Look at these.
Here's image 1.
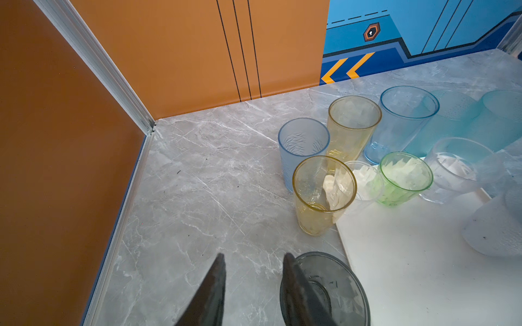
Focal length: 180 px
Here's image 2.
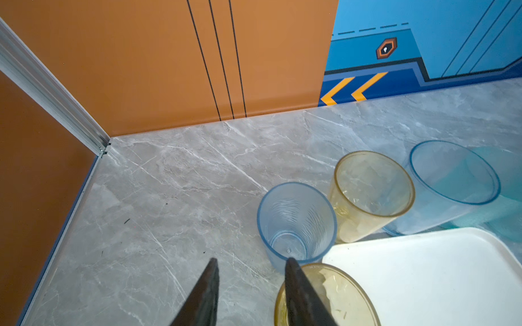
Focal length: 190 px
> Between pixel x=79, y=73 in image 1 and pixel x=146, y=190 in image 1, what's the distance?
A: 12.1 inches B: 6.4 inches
A
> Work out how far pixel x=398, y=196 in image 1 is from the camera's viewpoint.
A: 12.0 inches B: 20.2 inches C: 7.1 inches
A
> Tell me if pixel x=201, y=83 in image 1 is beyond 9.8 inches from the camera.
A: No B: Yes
B
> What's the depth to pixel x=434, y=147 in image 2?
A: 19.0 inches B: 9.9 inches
B
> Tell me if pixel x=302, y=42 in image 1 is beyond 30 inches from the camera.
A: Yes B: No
B
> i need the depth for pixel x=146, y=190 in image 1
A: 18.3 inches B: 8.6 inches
A
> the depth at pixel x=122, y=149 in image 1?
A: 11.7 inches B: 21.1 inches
B
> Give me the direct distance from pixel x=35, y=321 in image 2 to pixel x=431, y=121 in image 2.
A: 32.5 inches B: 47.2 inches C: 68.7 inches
A
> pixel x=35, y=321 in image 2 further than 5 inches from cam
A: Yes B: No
A
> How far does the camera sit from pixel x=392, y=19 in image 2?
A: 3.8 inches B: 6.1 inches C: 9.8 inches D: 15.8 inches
D
